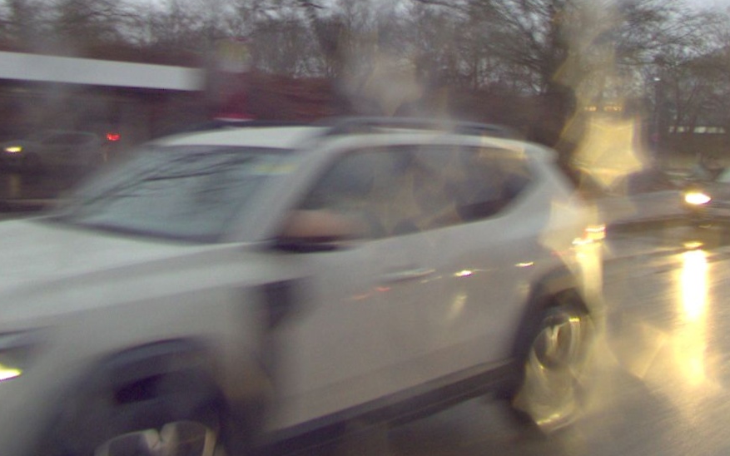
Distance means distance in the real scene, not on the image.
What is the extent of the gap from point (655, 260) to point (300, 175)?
993 cm

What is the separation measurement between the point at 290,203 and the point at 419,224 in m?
0.81

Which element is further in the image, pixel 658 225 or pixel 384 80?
pixel 384 80

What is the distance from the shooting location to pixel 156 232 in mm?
3286

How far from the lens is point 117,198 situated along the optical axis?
4.35 m

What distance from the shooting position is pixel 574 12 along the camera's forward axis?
2921cm

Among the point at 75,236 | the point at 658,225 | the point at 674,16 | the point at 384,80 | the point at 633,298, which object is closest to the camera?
the point at 75,236

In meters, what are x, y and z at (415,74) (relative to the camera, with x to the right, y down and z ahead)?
(1.26, -3.88, 21.76)

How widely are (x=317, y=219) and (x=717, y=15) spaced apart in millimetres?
35288

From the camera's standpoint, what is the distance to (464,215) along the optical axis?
4.03 metres

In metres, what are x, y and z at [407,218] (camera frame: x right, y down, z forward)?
(0.19, -0.05, 3.97)

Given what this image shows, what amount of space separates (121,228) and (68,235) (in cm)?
23

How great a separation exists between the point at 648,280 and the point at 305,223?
7.77 metres

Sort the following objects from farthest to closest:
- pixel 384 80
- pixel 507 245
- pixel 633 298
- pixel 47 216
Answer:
pixel 384 80 → pixel 633 298 → pixel 507 245 → pixel 47 216

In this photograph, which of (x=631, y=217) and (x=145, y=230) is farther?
(x=631, y=217)

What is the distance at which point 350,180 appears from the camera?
13.0 feet

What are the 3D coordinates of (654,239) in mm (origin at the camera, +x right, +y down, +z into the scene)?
(4968, 131, 15444)

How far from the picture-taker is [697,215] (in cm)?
1747

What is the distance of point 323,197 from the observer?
3.44 metres

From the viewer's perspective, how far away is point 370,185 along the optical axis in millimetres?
3987

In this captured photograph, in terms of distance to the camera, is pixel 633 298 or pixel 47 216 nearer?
pixel 47 216

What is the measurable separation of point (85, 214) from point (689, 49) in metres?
31.0

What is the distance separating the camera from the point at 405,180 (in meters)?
3.91
